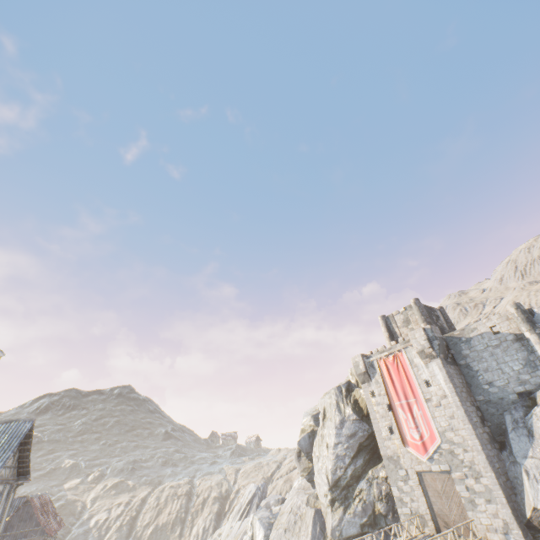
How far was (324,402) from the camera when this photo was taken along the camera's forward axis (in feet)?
123

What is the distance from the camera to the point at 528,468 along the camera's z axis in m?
18.2

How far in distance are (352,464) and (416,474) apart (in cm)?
732

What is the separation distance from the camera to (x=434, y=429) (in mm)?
22719

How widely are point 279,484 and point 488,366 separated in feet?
161

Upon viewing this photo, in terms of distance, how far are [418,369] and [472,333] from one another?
5.85 metres

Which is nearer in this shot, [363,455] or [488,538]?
[488,538]

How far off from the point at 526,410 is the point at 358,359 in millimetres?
13670

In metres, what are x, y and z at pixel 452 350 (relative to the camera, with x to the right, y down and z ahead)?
(17.42, 7.68, 25.75)

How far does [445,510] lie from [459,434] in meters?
5.93

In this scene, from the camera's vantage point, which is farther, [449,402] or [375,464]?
[375,464]

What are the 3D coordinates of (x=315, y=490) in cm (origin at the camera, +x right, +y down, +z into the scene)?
(593, 2845, 3481)

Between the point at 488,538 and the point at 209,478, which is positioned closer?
the point at 488,538

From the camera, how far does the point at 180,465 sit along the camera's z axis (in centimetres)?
7844

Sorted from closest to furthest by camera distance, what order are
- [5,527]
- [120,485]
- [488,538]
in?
[488,538]
[5,527]
[120,485]

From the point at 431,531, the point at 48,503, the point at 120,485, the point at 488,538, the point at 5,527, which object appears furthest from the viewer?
the point at 120,485

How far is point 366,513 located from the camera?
2612 centimetres

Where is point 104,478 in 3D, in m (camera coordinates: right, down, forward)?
(-40.60, 51.14, 66.12)

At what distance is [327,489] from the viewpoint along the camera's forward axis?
28906 millimetres

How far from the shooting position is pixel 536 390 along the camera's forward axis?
2042cm

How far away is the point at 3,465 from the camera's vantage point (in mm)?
14266

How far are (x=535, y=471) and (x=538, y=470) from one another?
218 mm

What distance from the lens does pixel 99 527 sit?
4825 cm
